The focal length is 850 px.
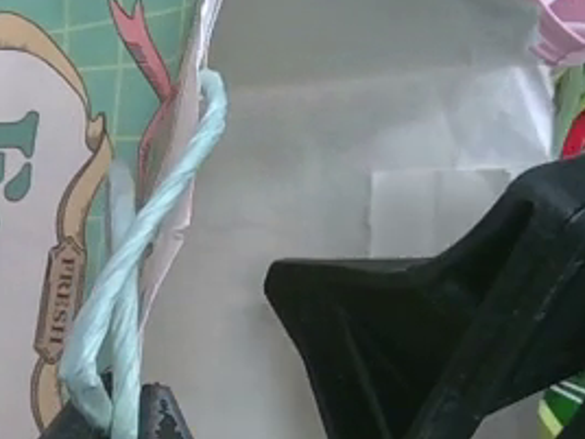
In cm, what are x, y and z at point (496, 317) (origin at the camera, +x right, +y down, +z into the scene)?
(3.8, 1.9, 16.6)

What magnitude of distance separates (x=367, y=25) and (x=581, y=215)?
0.114m

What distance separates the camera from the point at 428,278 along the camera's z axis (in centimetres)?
18.9

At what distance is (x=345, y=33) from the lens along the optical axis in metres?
0.253

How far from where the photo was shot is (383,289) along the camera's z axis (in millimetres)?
206

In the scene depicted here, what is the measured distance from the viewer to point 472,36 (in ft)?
0.796

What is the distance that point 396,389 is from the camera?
212 mm

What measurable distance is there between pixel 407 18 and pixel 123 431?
0.539 ft

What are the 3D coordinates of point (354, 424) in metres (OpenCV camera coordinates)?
(0.015, 0.052, 0.218)

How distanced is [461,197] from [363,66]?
0.050 m

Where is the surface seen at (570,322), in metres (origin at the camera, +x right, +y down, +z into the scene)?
(0.052, 0.020, 0.169)

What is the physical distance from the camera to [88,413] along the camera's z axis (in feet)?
0.370

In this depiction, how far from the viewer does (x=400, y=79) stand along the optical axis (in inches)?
10.35

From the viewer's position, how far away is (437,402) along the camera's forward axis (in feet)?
0.594

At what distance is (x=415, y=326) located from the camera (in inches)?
7.90

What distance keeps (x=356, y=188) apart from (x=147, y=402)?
15.5 cm

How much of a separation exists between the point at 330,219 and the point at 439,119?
0.045m
